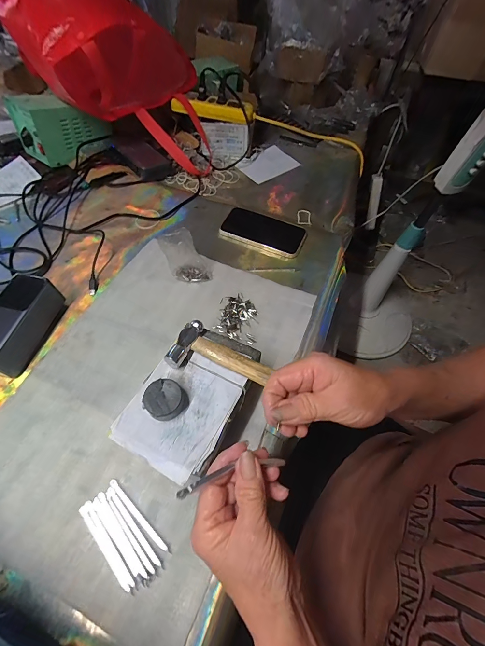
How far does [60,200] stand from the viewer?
1.823ft

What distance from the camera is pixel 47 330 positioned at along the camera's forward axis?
0.42 m

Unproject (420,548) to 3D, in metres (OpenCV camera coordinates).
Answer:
(0.123, 0.157, 0.213)

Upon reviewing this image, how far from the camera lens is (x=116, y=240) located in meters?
0.53

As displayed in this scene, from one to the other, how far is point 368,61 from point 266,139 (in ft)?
1.39

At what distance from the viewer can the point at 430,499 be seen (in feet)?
0.75

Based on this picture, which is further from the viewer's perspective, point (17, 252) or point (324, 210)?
point (324, 210)

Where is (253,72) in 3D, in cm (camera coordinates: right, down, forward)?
(2.8, -63.9, 76.5)

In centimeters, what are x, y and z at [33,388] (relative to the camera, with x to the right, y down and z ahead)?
(-26.2, 8.1, 37.5)

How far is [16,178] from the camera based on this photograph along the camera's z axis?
56.3 cm

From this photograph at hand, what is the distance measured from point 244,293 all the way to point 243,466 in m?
0.29

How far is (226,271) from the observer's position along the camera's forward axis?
1.616 feet

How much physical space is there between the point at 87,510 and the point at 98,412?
10.1 cm

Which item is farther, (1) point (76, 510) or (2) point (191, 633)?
(1) point (76, 510)

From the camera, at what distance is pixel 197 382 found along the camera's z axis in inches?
13.07

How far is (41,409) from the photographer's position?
36.2 cm

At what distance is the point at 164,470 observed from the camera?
280mm

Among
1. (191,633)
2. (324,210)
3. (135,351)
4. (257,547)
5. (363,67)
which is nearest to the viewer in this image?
(257,547)

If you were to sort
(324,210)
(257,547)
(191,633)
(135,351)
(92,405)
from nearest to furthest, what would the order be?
(257,547)
(191,633)
(92,405)
(135,351)
(324,210)

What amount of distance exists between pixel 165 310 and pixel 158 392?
0.569 ft

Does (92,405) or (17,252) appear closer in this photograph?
(92,405)

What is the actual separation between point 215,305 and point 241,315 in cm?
4.4

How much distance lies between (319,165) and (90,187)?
0.49 meters
